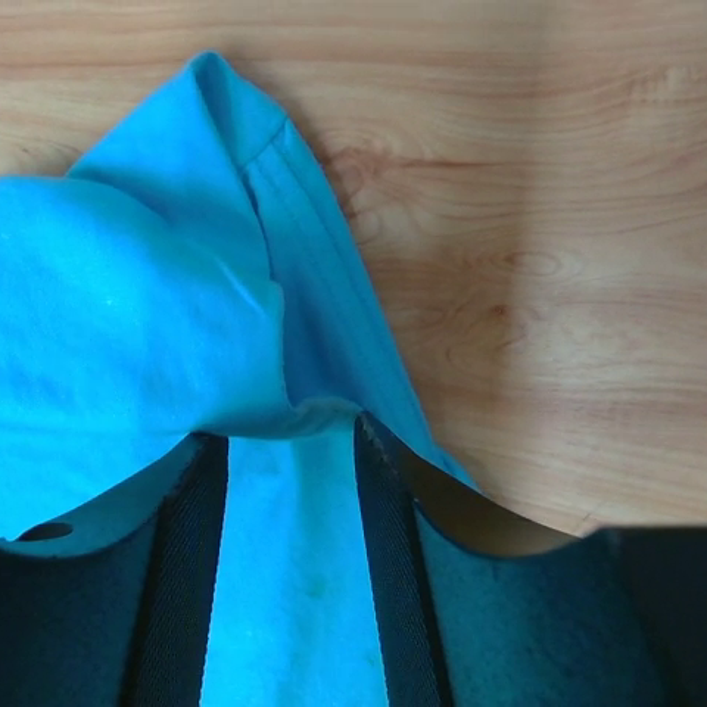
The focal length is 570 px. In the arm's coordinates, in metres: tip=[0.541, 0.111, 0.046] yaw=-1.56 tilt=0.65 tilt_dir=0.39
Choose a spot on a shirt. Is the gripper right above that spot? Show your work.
Shirt: pixel (53, 295)
Where the gripper would land: (294, 424)
Error right in the picture ≈ -0.072 m
Error up in the picture ≈ 0.032 m
Picture right, in the arm's axes = (cos(yaw), sin(yaw)) = (cos(-1.56), sin(-1.56)) = (0.011, -1.000)
Picture up, in the arm's axes = (-sin(yaw), cos(yaw)) = (1.000, 0.011)
Move = error right · picture right + error up · picture up = -0.072 · (0.011, -1.000) + 0.032 · (1.000, 0.011) = (0.031, 0.072) m
New position = tip + move = (0.541, 0.111) + (0.031, 0.072) = (0.572, 0.183) m
Length of the move = √(0.031² + 0.072²) = 0.078 m
Lined up (within 0.02 m)? 0.078 ≥ 0.02, so no
